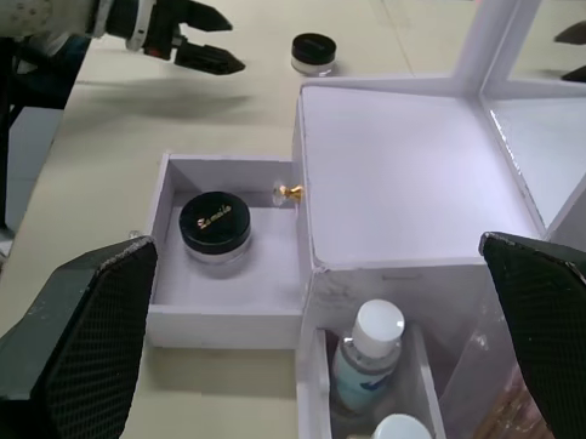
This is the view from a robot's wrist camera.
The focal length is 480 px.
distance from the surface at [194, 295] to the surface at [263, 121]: 8.5 inches.
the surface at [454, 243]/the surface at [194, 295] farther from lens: The surface at [194, 295].
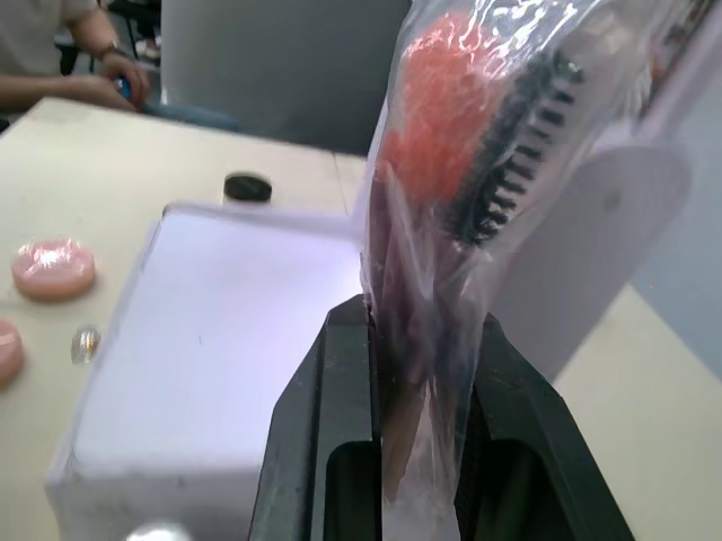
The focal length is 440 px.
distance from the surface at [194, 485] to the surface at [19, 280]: 10.9 inches.
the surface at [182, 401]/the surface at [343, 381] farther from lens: The surface at [182, 401].
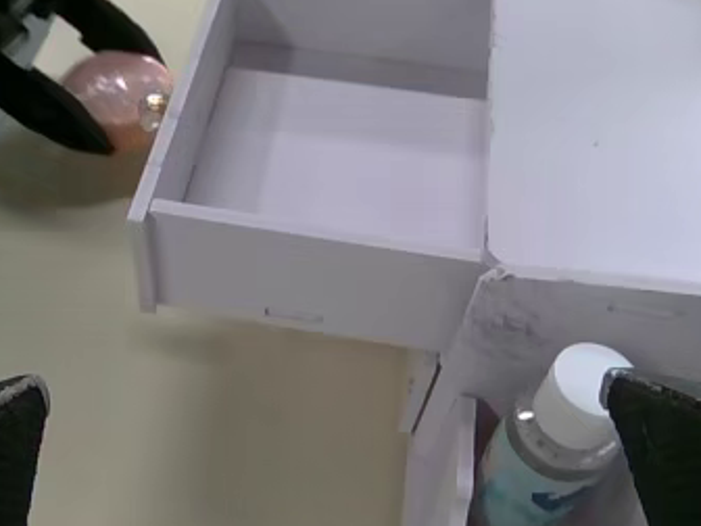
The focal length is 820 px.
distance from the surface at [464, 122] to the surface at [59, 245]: 7.3 inches.
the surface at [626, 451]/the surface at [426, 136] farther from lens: The surface at [426, 136].
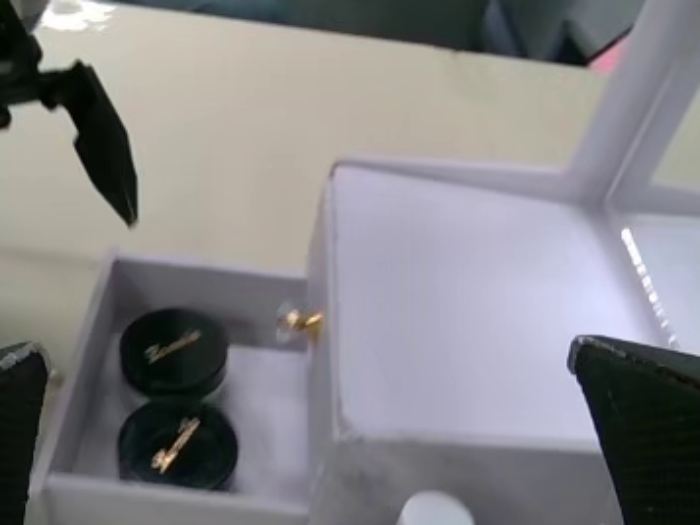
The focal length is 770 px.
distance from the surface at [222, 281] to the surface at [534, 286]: 6.0 inches.
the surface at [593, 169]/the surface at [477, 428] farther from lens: The surface at [593, 169].
